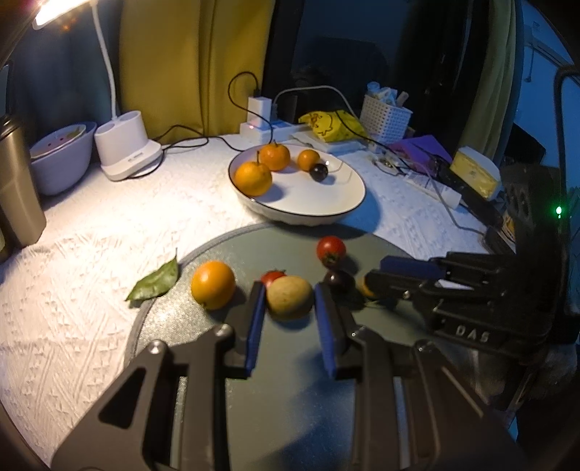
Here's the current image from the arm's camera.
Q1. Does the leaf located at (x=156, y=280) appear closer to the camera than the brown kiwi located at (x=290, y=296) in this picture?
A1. no

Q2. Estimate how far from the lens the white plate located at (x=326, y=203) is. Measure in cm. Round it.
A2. 28 cm

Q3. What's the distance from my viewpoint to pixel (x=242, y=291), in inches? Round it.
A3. 7 in

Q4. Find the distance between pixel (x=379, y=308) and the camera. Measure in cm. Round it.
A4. 18 cm

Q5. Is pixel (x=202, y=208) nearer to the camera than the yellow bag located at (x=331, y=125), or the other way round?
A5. pixel (x=202, y=208)

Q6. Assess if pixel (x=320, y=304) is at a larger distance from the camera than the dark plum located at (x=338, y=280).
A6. no

